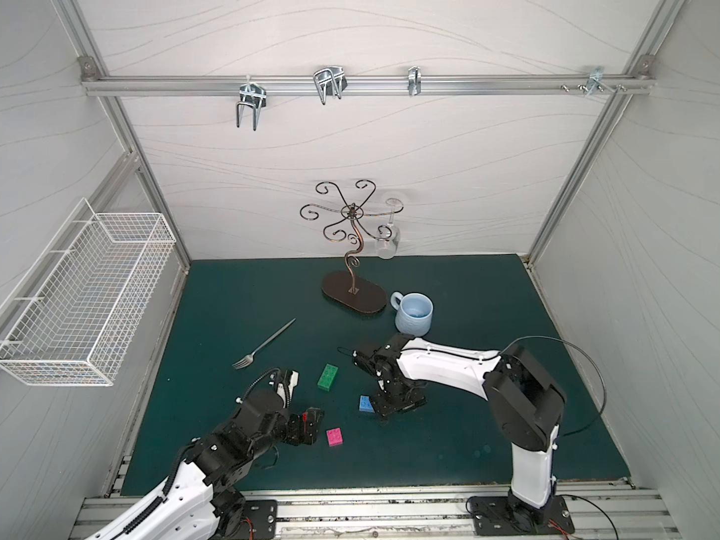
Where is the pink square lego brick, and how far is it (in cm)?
(334, 436), 84.9 cm
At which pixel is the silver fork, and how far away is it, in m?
(245, 363), 0.975 m
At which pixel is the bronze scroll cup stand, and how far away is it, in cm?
(348, 291), 113.1 cm
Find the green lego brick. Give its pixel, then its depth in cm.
(326, 381), 94.3 cm
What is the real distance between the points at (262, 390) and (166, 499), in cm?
19.7
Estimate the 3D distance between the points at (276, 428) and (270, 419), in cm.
8.1
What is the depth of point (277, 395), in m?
0.656
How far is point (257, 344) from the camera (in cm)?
100.8
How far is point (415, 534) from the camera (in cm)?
74.6
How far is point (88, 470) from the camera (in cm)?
78.2
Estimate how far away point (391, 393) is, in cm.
76.4
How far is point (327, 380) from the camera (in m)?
0.944
